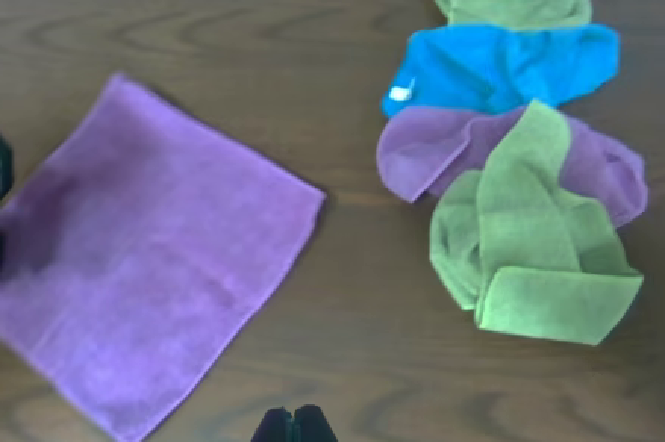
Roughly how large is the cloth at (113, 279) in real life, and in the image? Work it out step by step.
Actual size ~ 30.2 cm
Edge pixels: (39, 370), (229, 140)
Size in pixels = sqrt((229 - 39)**2 + (370 - 140)**2) = 298 px
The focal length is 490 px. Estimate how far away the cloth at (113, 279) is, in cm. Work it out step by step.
Distance = focal length * actual size / size in pixels = 490 * 30.2 / 298 = 49.7 cm
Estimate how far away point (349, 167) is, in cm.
52.2
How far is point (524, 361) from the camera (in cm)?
43.2
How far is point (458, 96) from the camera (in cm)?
51.2
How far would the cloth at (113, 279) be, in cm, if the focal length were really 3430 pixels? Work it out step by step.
Distance = focal length * actual size / size in pixels = 3430 * 30.2 / 298 = 347.6 cm
